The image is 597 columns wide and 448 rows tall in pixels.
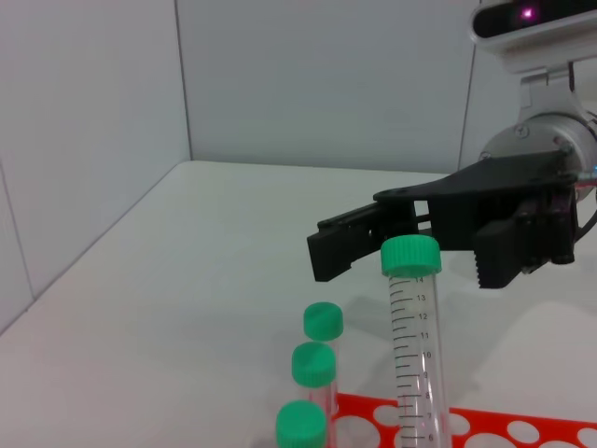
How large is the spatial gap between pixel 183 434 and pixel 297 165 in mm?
500

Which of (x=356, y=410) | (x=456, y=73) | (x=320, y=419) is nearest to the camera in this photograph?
(x=320, y=419)

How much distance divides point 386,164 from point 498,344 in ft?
1.260

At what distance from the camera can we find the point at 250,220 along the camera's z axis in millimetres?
655

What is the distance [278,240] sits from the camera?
24.19 inches

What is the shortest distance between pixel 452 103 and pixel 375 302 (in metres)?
0.351

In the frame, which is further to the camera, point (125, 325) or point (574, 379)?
point (125, 325)

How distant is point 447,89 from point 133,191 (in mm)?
414

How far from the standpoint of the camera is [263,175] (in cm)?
77.4

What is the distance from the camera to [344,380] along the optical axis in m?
0.425

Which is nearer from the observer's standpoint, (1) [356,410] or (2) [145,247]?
(1) [356,410]

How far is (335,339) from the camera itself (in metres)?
0.298

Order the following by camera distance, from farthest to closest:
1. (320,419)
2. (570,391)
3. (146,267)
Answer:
(146,267), (570,391), (320,419)

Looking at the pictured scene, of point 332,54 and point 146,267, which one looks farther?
point 332,54

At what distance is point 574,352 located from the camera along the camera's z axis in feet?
1.486

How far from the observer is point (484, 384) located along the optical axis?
0.422 metres

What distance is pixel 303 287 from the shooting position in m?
0.534

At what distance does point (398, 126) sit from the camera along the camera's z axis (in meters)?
0.768

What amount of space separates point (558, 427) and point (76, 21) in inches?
19.74

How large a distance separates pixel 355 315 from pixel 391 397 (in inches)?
3.78

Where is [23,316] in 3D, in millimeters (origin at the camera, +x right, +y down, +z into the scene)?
(-230, 78, 491)

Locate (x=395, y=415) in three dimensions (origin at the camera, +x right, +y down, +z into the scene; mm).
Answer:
(59, 108, 324)

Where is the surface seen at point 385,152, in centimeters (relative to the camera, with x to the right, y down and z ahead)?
(12.9, -10.3, 78.9)
